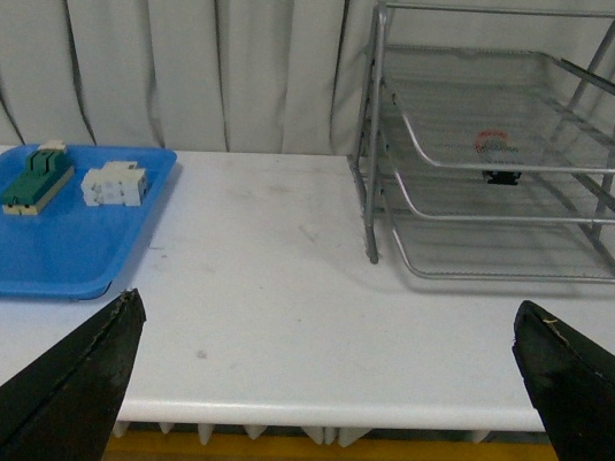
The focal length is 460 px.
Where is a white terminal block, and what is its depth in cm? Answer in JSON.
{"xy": [117, 182], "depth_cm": 61.9}
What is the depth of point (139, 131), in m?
0.751
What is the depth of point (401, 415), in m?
0.370
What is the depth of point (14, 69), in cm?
70.1
